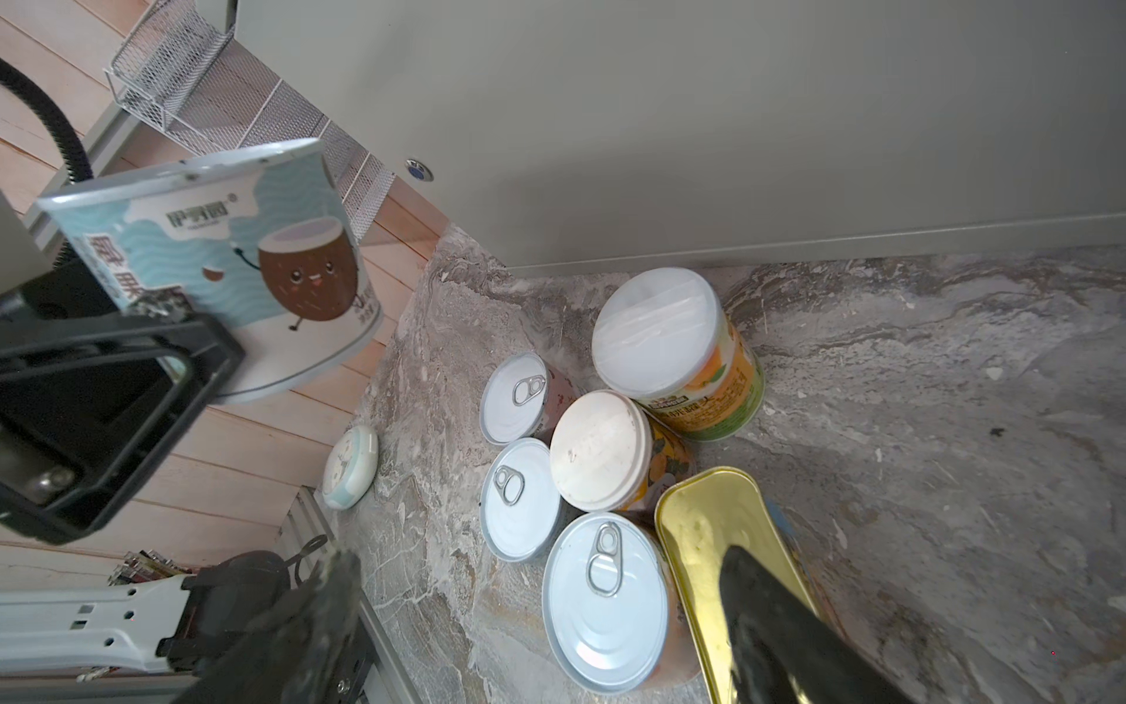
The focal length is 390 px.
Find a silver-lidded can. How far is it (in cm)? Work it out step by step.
Position in the image: (529, 394)
Endpoints: (495, 444), (549, 365)
Apparent size = √((549 - 495)² + (444 - 365)²) = 96 px
Real size ≈ 7.1 cm
Depth = focal length × real size / apparent size = 390 × 7.1 / 96 = 28.8 cm
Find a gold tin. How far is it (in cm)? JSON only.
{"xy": [713, 514], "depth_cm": 19.3}
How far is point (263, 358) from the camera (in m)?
0.12
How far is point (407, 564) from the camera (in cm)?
41.4
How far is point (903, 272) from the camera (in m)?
0.22
